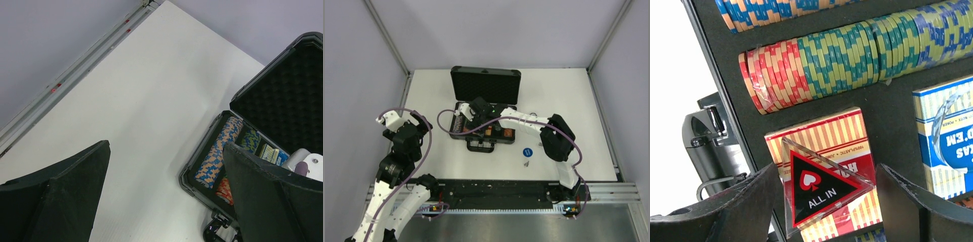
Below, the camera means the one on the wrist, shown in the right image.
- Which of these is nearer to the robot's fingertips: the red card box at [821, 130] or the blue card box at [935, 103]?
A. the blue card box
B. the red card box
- B. the red card box
